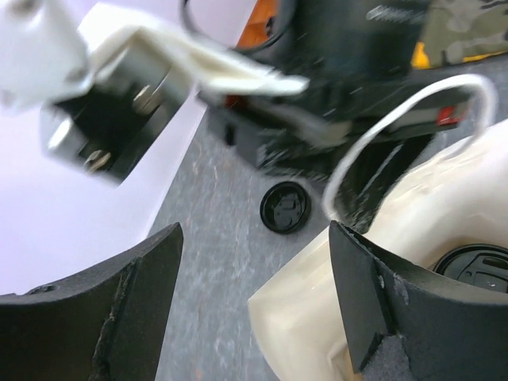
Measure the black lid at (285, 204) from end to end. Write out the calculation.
True span ≈ 8.9 cm
Edge pixels: (285, 182), (285, 233)
Span in pixels = 233 - 182 = 51 px
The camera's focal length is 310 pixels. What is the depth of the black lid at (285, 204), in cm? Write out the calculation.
Depth = focal length * true span / span in pixels = 310 * 8.9 / 51 = 54.1 cm
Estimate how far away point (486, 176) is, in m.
0.23
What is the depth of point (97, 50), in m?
0.07
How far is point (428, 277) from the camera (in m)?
0.09
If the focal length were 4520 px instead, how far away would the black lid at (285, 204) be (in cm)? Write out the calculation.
Depth = focal length * true span / span in pixels = 4520 * 8.9 / 51 = 788.8 cm
